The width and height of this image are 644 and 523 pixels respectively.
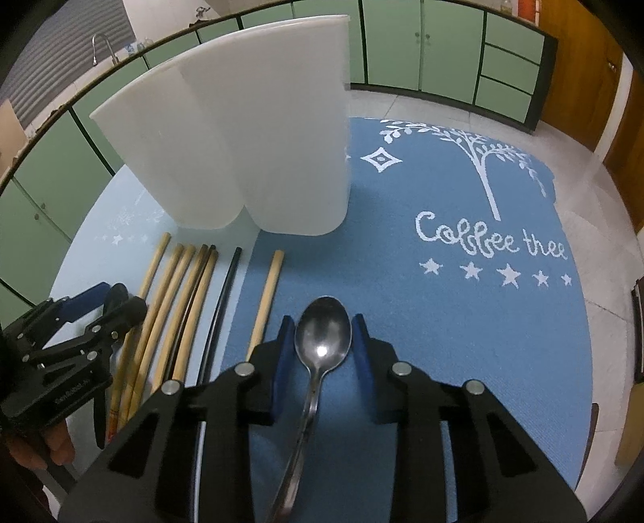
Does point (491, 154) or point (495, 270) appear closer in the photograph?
point (495, 270)

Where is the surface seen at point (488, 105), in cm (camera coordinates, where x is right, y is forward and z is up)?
(104.7, 105.0, 100.0)

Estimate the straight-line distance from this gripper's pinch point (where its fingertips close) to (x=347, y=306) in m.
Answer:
0.018

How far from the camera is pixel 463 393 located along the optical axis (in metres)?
0.063

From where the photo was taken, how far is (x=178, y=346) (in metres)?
0.128

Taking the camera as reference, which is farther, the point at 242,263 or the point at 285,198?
the point at 242,263

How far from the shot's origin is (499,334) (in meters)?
0.109

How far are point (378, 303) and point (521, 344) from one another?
0.092 meters

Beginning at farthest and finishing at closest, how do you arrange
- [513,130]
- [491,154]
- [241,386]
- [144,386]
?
[513,130], [491,154], [144,386], [241,386]

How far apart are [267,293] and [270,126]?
8.8 cm

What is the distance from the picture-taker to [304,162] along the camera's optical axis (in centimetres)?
10.5

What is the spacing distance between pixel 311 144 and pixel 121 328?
0.158 meters

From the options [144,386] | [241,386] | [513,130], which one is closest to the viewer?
[241,386]

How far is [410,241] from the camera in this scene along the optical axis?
14.6cm

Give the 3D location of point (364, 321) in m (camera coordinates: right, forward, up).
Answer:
(0.021, 0.119, -0.029)

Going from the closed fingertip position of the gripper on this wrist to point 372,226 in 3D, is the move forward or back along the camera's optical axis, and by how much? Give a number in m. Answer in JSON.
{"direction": "forward", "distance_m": 0.026}

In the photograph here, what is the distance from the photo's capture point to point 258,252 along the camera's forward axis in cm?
15.7

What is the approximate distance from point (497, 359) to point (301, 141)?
14.7 cm

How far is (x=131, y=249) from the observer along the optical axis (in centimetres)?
17.9

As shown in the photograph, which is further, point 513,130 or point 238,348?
point 513,130

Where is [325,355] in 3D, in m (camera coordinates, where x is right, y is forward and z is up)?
(0.001, 0.113, -0.044)

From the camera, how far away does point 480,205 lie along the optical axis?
0.504 feet

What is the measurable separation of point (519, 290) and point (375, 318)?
97mm

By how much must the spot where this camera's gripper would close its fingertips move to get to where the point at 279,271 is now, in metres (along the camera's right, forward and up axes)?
(-0.027, 0.016, 0.032)

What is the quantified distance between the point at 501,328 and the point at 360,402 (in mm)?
89

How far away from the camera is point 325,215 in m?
0.142

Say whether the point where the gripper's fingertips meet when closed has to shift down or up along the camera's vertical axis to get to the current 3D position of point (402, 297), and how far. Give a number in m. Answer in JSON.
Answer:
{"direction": "up", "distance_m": 0.018}
